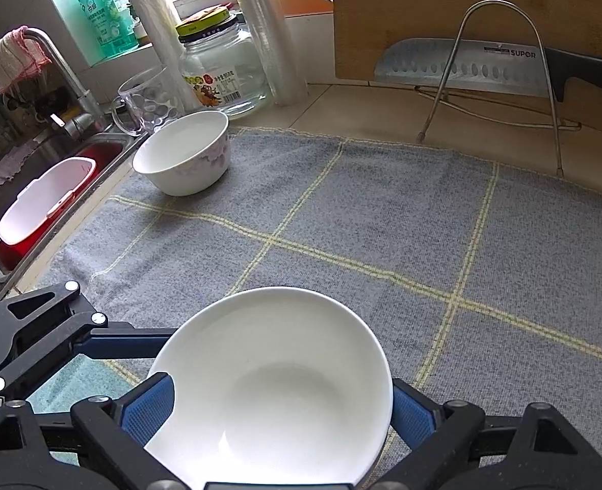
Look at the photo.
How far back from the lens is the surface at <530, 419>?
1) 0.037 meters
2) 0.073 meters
2)

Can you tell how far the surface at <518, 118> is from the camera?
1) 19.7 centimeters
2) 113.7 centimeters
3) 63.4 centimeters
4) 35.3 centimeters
4)

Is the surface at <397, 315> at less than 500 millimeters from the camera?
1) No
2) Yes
2)

